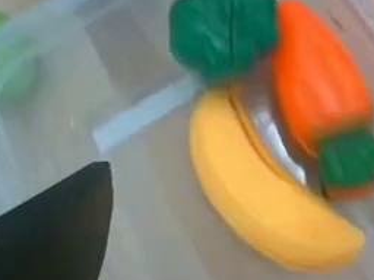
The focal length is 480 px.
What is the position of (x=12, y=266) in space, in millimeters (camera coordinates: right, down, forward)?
(-23, 17, 65)

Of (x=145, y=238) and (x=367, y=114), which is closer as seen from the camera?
(x=367, y=114)

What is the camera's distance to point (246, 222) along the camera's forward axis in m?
0.20

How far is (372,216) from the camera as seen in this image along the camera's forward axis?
22.1cm

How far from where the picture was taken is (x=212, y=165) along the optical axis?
0.21 m

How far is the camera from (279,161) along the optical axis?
223 mm

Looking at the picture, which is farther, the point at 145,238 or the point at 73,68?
the point at 73,68

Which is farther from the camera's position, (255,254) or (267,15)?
(255,254)

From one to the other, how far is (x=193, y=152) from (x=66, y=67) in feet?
0.29

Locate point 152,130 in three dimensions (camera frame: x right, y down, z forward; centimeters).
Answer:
(-1.7, -0.5, 24.1)

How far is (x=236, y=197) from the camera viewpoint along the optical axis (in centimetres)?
20.0

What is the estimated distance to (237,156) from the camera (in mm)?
201

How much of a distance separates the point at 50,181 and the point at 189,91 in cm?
8.3

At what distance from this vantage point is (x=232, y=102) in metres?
0.21

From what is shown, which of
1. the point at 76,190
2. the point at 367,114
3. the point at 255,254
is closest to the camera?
the point at 76,190

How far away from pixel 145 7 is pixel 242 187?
116 millimetres

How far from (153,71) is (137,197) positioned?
0.07 m

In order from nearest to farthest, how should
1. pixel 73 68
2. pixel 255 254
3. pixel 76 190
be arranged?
pixel 76 190 → pixel 255 254 → pixel 73 68

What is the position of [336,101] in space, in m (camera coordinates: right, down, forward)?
(0.062, -0.016, 0.192)

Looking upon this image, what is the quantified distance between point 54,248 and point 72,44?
0.20 metres

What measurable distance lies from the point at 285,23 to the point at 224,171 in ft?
0.23

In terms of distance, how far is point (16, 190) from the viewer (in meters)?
0.18

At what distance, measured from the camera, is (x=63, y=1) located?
7.36 inches
